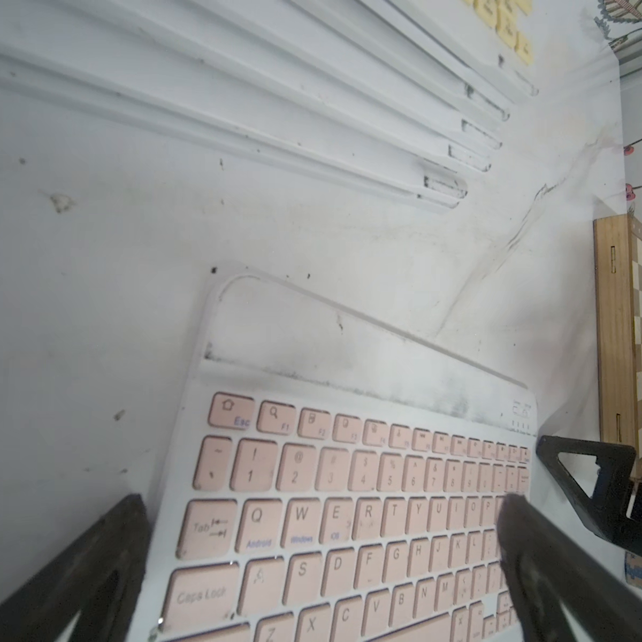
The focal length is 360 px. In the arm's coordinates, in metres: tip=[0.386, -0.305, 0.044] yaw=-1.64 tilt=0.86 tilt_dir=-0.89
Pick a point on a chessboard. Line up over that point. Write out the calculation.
Chessboard: pixel (626, 250)
Going straight down, the gripper lands at: (267, 483)
Offset right in the picture ~ 0.389 m
Offset up in the picture ~ 0.125 m
Picture right, in the arm's axes = (cos(yaw), sin(yaw)) = (cos(-1.64), sin(-1.64)) = (-0.069, -0.998)
Picture up, in the arm's axes = (-sin(yaw), cos(yaw)) = (0.998, -0.069)
Move = offset right * picture right + offset up * picture up = 0.389 * (-0.069, -0.998) + 0.125 * (0.998, -0.069) = (0.098, -0.397) m
Target = tip + move = (0.386, -0.305) + (0.098, -0.397) = (0.484, -0.702) m
Distance to move = sqrt(0.098**2 + (-0.397)**2) = 0.409 m
Lined up before moving (within 0.02 m)? 0.409 >= 0.02, so no
